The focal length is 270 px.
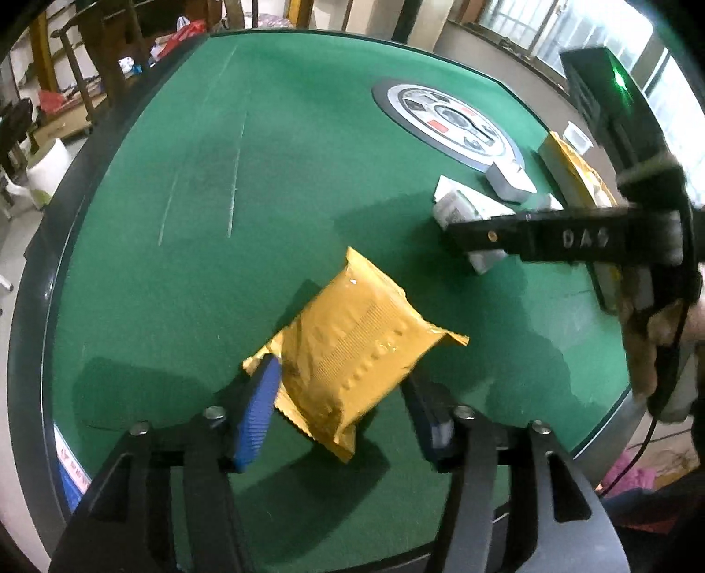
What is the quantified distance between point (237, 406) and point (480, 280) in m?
0.170

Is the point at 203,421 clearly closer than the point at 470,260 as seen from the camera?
Yes

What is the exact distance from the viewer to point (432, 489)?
11.3cm

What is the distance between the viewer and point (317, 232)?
164 millimetres

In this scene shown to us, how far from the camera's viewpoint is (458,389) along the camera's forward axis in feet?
0.458

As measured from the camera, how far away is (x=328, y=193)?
180mm

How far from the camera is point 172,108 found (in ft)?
0.662

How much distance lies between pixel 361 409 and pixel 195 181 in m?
0.181

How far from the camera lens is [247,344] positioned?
0.129m

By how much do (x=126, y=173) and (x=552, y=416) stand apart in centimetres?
38.7

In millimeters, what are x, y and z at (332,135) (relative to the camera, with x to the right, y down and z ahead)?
(-7, -138, 210)

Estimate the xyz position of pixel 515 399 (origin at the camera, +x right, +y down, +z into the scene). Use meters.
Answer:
(0.116, 0.071, 0.142)

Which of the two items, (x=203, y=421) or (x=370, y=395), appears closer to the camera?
(x=203, y=421)

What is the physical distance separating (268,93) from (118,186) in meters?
0.184

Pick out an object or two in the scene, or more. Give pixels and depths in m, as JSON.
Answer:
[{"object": "packet", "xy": [352, 352], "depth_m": 0.105}]

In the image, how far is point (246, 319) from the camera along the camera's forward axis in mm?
134

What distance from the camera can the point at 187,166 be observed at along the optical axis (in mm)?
170

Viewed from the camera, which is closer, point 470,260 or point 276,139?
point 470,260
